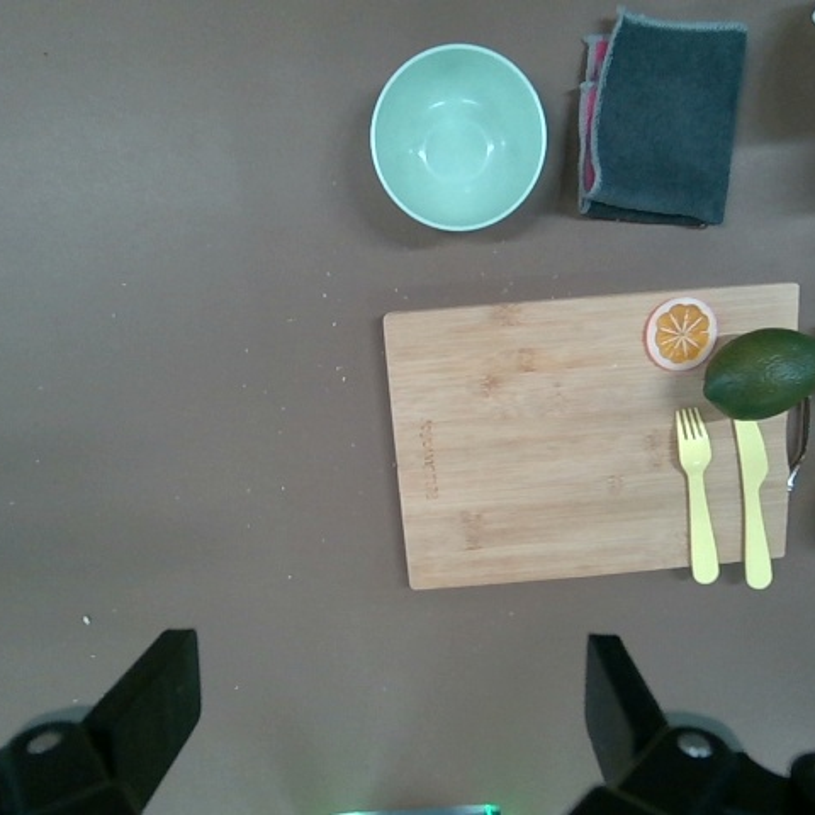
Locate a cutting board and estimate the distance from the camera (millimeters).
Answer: x=556, y=442, 542 mm
